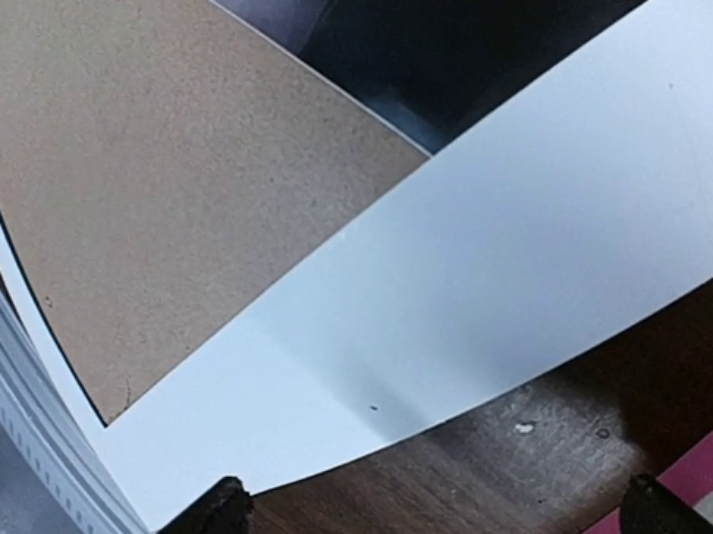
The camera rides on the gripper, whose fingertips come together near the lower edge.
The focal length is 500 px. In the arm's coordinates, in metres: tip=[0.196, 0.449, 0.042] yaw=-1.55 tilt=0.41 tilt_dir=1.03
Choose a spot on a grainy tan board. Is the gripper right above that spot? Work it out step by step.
Grainy tan board: at (172, 162)
Spot straight below the gripper: (471, 449)
Offset right in the picture ≈ -0.084 m
Offset up in the picture ≈ 0.072 m
Picture right, in the arm's axes = (cos(yaw), sin(yaw)) = (cos(-1.55), sin(-1.55)) = (0.021, -1.000)
Picture up, in the arm's axes = (-sin(yaw), cos(yaw)) = (1.000, 0.021)
Move = offset right × picture right + offset up × picture up = -0.084 × (0.021, -1.000) + 0.072 × (1.000, 0.021) = (0.070, 0.086) m
Goal = tip + move = (0.196, 0.449) + (0.070, 0.086) = (0.266, 0.535) m
Length of the move = √(0.070² + 0.086²) = 0.111 m
Lined up (within 0.02 m)? 0.111 ≥ 0.02, so no
